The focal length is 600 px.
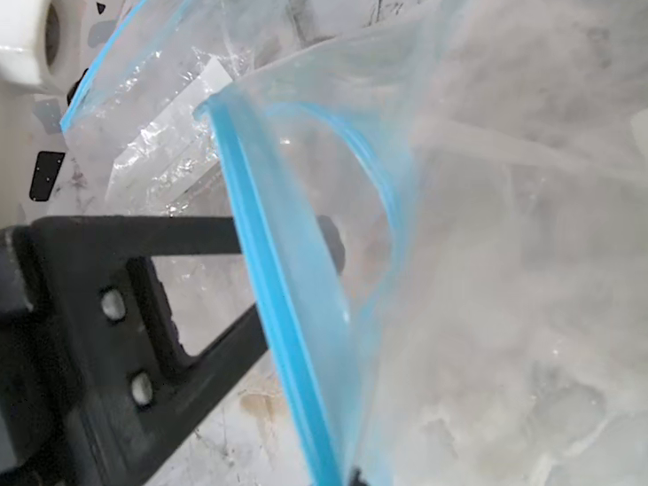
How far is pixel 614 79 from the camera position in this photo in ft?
0.913

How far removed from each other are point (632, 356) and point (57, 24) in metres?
0.248

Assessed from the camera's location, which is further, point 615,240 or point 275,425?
point 275,425

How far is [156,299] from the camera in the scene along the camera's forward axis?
170mm

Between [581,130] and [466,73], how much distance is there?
0.244ft

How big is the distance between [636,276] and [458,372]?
9.4cm

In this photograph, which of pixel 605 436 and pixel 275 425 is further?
pixel 275 425

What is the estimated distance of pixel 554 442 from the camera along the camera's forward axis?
0.886 ft

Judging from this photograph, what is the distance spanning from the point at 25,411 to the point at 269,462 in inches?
9.81

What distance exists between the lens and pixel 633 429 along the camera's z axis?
0.250 m

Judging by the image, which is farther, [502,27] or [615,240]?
[502,27]

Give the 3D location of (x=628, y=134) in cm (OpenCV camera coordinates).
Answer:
(14.2, -4.8, 27.0)

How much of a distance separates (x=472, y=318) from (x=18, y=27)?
0.232 metres

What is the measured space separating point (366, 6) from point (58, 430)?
1.051 feet

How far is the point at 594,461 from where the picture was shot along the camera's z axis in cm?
25.8

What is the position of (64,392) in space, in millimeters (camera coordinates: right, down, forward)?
(-62, 33, 149)

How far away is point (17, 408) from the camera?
0.137m

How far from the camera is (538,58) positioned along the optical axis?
0.305 m

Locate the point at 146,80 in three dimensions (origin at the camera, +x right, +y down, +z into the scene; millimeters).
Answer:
(-164, -142, 544)

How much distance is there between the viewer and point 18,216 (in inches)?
7.26

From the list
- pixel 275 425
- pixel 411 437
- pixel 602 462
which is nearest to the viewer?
pixel 602 462

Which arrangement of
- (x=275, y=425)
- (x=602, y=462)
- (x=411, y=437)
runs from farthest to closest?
1. (x=275, y=425)
2. (x=411, y=437)
3. (x=602, y=462)

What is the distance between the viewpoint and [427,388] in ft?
1.028
